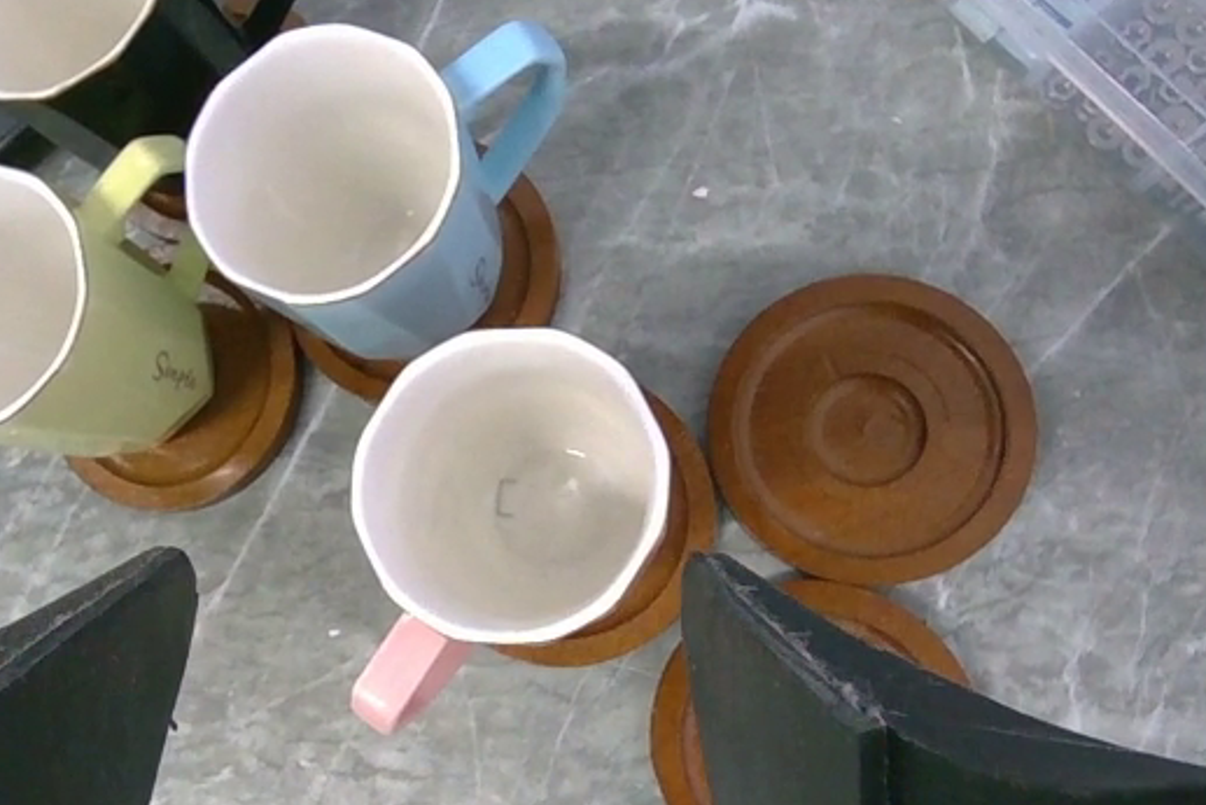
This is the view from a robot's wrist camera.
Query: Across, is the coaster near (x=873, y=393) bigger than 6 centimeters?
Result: Yep
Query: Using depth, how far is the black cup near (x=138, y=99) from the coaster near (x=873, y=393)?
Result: 26.8 centimeters
